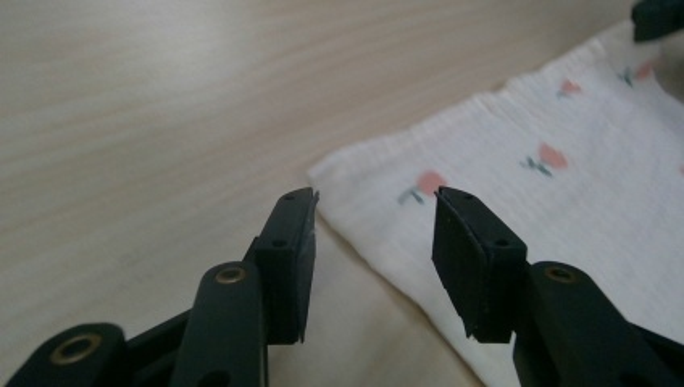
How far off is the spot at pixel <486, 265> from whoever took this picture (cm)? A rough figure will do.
7 cm.
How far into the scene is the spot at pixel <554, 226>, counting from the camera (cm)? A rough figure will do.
17 cm.
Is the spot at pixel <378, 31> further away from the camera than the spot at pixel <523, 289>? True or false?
True.
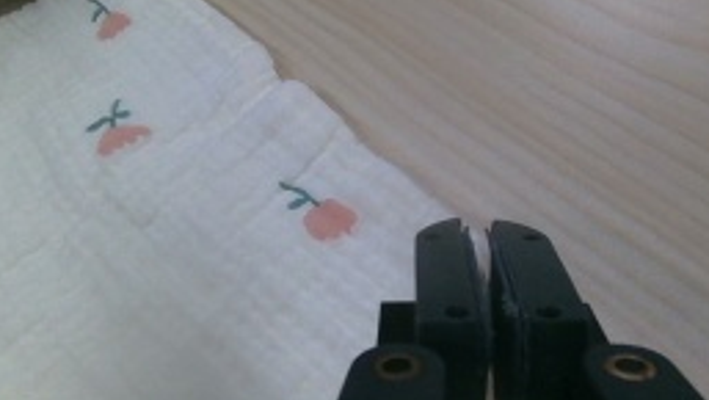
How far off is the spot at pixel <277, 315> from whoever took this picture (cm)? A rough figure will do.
15 cm.
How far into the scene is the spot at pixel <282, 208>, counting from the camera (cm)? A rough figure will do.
17 cm.
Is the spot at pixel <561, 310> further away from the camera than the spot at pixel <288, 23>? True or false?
False.
